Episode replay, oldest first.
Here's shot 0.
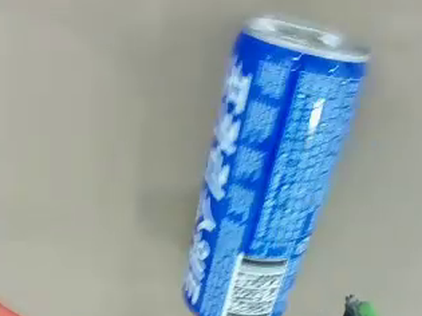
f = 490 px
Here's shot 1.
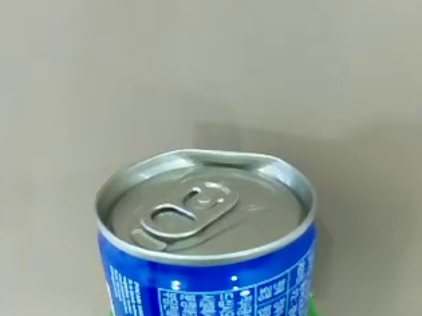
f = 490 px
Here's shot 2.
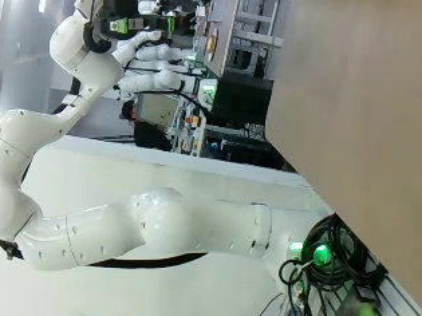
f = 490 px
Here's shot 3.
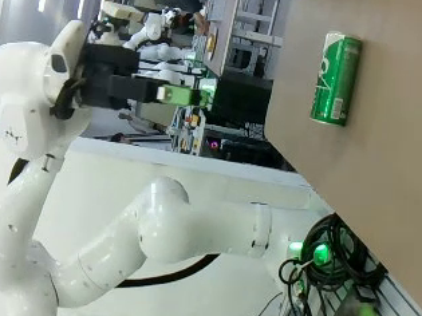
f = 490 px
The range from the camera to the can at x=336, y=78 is 66.3 centimeters.
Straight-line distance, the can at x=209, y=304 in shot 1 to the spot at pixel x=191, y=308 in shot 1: 0.4 centimeters.
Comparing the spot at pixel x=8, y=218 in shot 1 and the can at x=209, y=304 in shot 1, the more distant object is the spot at pixel x=8, y=218 in shot 1.
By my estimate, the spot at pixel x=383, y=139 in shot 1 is 13.4 centimeters from the camera.
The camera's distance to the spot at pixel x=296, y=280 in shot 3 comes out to 91.6 centimeters.
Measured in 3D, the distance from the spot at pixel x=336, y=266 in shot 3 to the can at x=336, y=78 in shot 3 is 38.6 centimeters.
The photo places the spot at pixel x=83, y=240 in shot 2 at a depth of 90.2 centimeters.
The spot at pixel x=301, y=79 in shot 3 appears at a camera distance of 92.2 centimeters.
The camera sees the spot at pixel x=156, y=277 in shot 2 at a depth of 193.5 centimeters.
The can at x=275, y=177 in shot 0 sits 17.9 centimeters from the camera.
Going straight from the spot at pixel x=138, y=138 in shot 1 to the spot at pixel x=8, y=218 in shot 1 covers 9.8 centimeters.
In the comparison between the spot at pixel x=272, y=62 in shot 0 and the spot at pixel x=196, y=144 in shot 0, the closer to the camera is the spot at pixel x=272, y=62 in shot 0.
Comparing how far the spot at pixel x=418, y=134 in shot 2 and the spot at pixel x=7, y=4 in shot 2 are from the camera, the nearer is the spot at pixel x=418, y=134 in shot 2.
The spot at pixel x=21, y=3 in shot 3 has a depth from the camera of 376.5 centimeters.
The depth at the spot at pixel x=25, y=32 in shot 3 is 400.9 centimeters.
